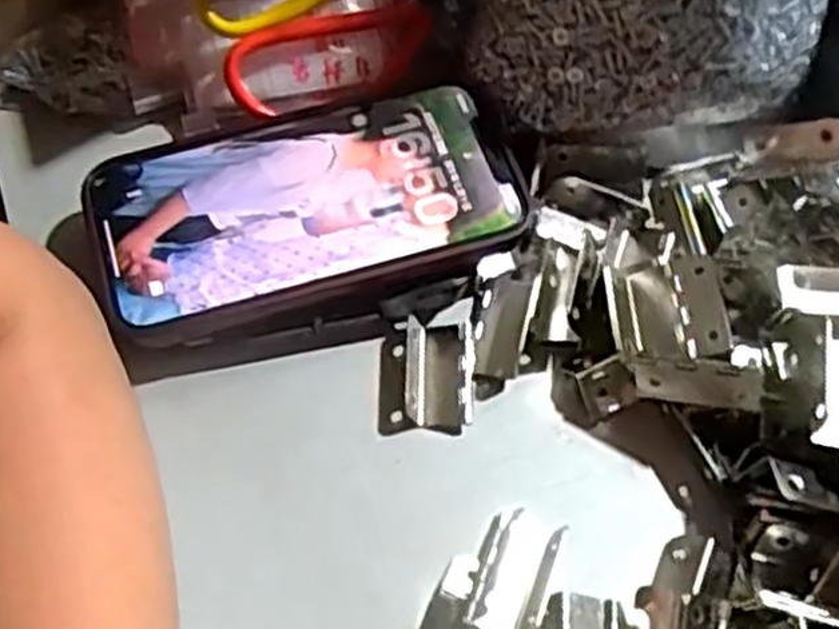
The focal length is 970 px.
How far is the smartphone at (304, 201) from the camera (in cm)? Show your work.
Opposite edges: (98, 263), (512, 161)
Real span parallel to the image plane ≈ 16.2 cm
Apparent span = √((512 − 98)² + (263 − 161)²) = 426 px
Distance from the camera = focal length × real span / apparent span = 970 × 16.2 / 426 = 36.9 cm
